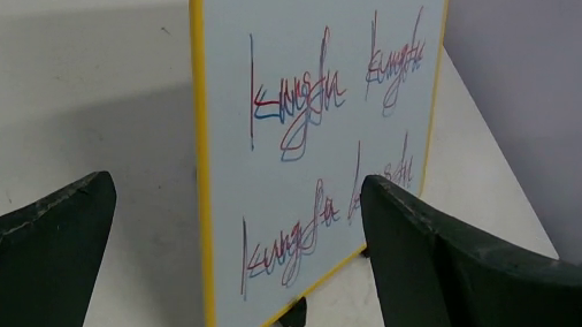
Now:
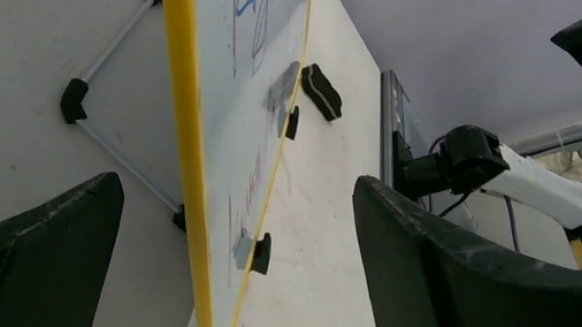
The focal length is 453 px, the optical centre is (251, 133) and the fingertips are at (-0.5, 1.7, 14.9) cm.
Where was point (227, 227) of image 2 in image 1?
[240, 245]
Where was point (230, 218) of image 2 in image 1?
[245, 241]
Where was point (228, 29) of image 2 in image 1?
[243, 120]
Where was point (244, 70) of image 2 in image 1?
[267, 152]
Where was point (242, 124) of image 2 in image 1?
[265, 184]
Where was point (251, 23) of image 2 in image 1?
[278, 128]
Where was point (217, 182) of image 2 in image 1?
[228, 203]
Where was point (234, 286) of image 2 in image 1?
[249, 301]
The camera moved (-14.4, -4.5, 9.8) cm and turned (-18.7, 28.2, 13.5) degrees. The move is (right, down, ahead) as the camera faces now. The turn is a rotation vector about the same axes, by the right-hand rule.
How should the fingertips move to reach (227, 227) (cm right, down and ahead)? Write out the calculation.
Match in image 1: (240, 245)
Lens distortion: small
Corrected for the turn = (240, 245) rotated by (18.7, -28.2, -13.5) degrees = (11, 126)
Disparity in x = 11 - 227 = -216 px
Pixels from centre = 11 - 251 = -240 px
Depth = (focal length * move right - pixels from centre * move ahead) / disparity = (453 * (-14.4) - (-240) * 9.8) / (-216) = (-6523.2 - (-2352)) / (-216) = -4171.2 / (-216) = 19.3 cm
Right of the camera = (x - centre x) * depth / focal length = (227 - 251) * 19.3 / 453 = -1.0 cm
Down from the camera = (y - centre y) * depth / focal length = (227 - 133) * 19.3 / 453 = 4.0 cm
Offset = (right, down, depth) - fingertips = (-1.0, 4.0, 19.3) - (-0.5, 1.7, 14.9) = (-0.5, 2.3, 4.4) cm
Would the fingertips close on that exact spot? no
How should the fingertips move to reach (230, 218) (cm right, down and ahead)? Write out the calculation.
Match in image 1: (245, 241)
Lens distortion: small
Corrected for the turn = (245, 241) rotated by (18.7, -28.2, -13.5) degrees = (15, 121)
Disparity in x = 15 - 230 = -215 px
Pixels from centre = 15 - 251 = -236 px
Depth = (focal length * move right - pixels from centre * move ahead) / disparity = (453 * (-14.4) - (-236) * 9.8) / (-215) = (-6523.2 - (-2312.8)) / (-215) = -4210.4 / (-215) = 19.6 cm
Right of the camera = (x - centre x) * depth / focal length = (230 - 251) * 19.6 / 453 = -0.9 cm
Down from the camera = (y - centre y) * depth / focal length = (218 - 133) * 19.6 / 453 = 3.7 cm
Offset = (right, down, depth) - fingertips = (-0.9, 3.7, 19.6) - (-0.5, 1.7, 14.9) = (-0.4, 2.0, 4.7) cm
Would the fingertips close on that exact spot? no
